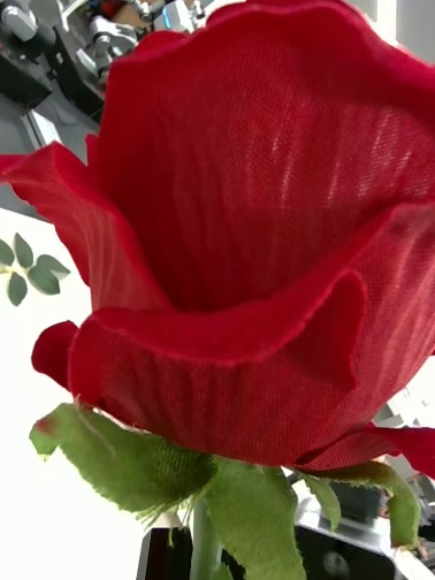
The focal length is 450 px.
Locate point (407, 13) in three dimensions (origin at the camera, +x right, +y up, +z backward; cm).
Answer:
(176.4, 256.9, -437.9)

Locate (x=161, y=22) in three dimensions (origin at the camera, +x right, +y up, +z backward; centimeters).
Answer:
(-42.1, 200.9, -347.1)

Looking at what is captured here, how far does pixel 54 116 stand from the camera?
2995 mm

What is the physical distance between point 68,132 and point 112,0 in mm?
1761

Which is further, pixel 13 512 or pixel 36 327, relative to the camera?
pixel 36 327

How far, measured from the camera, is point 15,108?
2562 mm

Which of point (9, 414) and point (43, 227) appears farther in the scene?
point (43, 227)

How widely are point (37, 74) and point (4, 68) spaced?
0.825 feet

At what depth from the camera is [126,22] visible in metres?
4.171

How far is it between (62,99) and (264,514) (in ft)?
12.166

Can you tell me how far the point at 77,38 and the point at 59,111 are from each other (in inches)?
59.01

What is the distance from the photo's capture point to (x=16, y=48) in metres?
2.517

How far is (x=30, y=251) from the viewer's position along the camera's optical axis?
0.584 meters

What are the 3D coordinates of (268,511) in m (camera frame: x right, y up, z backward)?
(0.009, -0.038, -0.076)

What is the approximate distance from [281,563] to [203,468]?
2.1 cm

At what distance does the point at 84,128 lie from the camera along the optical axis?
11.145 ft

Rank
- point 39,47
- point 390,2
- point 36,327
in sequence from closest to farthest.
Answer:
point 36,327 → point 39,47 → point 390,2

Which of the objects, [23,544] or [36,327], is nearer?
[23,544]

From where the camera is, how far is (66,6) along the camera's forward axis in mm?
4472

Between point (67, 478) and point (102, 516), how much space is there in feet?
0.190

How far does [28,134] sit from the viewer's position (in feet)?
8.292

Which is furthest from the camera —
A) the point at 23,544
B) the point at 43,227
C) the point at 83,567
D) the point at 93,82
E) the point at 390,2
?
the point at 390,2

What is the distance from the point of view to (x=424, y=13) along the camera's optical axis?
162.79 inches
